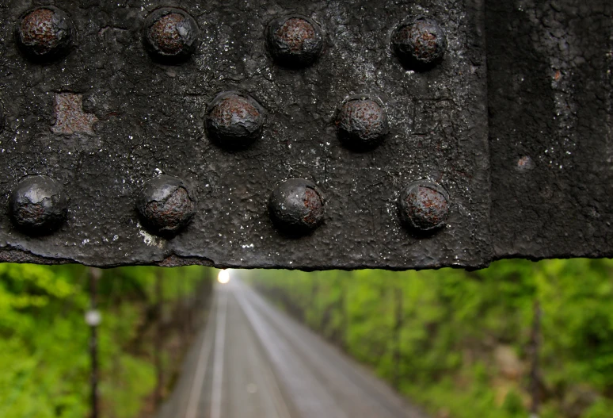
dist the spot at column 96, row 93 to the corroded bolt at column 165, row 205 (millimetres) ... 80
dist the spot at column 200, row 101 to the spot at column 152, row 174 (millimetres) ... 53
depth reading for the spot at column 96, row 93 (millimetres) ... 451
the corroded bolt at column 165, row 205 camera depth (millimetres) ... 444
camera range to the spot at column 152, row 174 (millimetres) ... 453
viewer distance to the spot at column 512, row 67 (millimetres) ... 468
